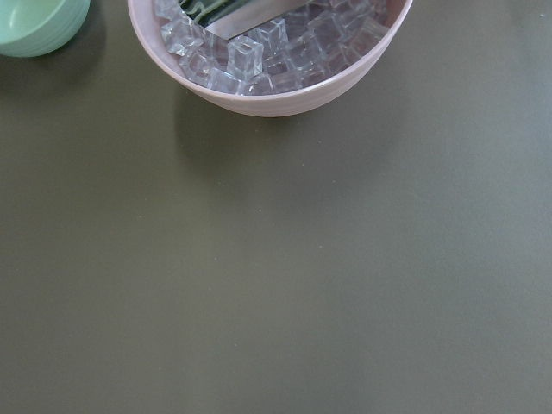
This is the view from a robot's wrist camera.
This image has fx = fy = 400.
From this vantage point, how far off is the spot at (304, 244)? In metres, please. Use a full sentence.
The range from the camera to the spot at (304, 244) is 0.320 metres.

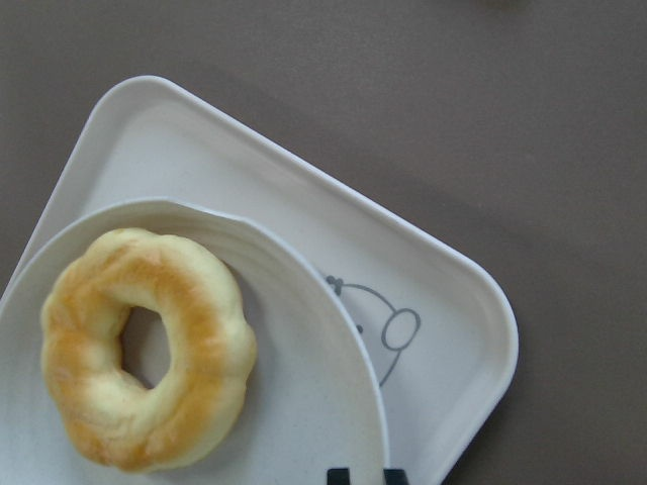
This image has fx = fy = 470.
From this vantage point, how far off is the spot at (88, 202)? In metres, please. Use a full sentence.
The range from the camera to the spot at (88, 202) is 0.245 metres.

